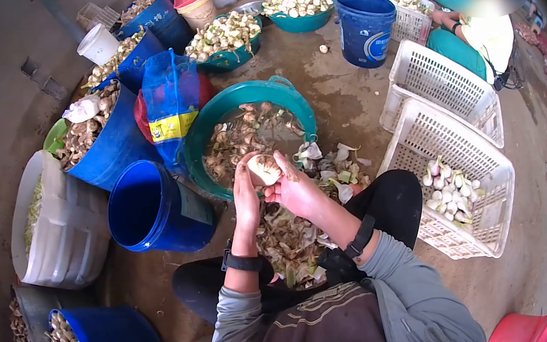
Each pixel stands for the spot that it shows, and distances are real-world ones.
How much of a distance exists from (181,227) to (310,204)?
1.728ft

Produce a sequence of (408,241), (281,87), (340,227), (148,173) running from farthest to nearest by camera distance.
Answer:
(281,87) → (148,173) → (408,241) → (340,227)

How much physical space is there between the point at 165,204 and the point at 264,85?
658 millimetres

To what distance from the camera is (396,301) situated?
0.188 m

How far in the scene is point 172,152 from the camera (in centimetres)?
99.6

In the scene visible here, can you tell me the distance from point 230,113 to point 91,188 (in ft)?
2.956

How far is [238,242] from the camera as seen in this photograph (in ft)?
1.168

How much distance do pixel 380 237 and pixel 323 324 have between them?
0.568 ft

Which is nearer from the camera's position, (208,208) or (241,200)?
(241,200)

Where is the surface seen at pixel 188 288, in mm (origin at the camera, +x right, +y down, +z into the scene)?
(-187, 262, 405)

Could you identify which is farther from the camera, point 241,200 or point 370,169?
point 370,169

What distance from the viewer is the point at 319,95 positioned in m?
1.078

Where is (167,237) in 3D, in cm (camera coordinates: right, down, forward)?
(-34.6, 21.8, 62.8)

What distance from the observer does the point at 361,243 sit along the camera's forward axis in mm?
315

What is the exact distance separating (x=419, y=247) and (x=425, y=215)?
28.8cm

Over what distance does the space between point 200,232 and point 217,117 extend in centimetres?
53.0

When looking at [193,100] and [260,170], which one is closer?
[260,170]

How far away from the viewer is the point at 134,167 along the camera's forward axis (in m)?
0.699

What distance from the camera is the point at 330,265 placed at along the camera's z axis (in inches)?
13.47

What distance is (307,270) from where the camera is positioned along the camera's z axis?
704mm

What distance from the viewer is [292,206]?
0.393 metres

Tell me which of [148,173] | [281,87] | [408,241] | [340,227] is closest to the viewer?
[340,227]

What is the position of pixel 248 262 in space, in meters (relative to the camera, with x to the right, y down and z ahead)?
(-0.041, 0.157, 0.347)
